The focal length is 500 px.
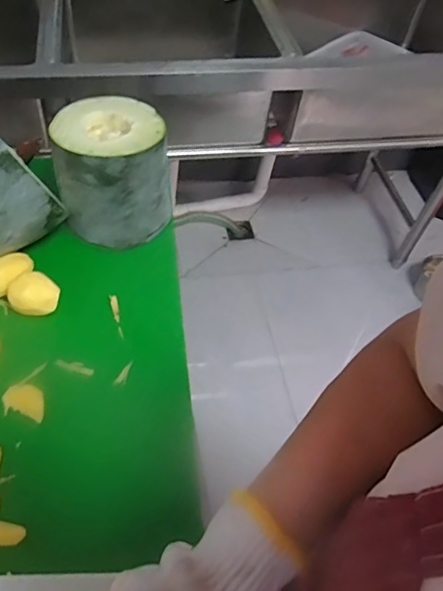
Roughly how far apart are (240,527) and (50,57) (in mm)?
1123

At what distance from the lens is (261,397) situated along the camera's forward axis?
1915mm

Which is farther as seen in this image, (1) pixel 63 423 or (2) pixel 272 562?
(1) pixel 63 423

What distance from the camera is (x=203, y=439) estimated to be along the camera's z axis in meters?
1.801

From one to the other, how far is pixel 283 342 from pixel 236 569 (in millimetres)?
1660

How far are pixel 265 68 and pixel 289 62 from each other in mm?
80

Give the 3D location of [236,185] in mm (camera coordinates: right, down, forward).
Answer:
(49, -470, 2157)

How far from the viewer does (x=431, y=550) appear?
0.679 ft

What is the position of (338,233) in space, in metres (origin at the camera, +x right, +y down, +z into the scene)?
(0.459, -0.252, 2.093)

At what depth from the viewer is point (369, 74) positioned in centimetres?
127.9

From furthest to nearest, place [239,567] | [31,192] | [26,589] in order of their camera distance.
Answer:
[31,192]
[26,589]
[239,567]

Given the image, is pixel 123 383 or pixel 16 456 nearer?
pixel 16 456

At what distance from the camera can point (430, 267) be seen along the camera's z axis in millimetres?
2005

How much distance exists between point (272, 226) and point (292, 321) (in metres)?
0.402

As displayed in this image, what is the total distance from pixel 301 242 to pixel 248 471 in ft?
2.943

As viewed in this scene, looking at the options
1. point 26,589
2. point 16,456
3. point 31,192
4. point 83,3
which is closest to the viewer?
point 26,589

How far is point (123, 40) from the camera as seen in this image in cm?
150.7

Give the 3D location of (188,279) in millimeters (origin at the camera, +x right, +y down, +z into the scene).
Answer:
(-133, -60, 1853)

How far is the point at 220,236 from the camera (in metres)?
1.995

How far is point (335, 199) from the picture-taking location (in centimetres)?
227.1

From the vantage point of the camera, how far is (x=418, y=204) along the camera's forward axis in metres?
2.393

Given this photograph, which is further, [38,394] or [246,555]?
[38,394]

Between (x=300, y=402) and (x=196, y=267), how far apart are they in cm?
64.6
